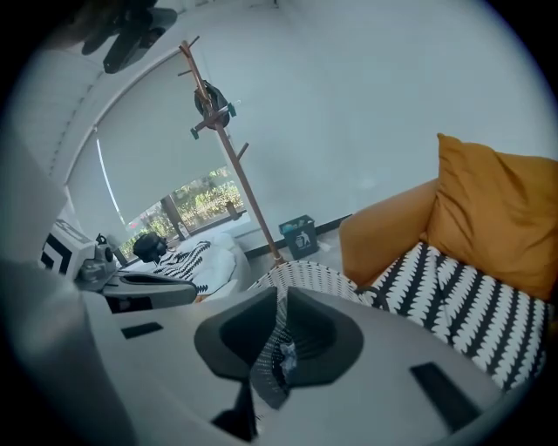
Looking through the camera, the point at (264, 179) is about 1023 millimeters away.
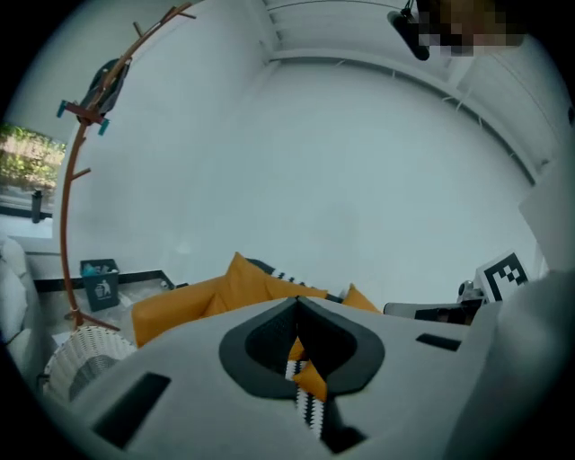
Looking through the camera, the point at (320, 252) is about 830 millimeters away.
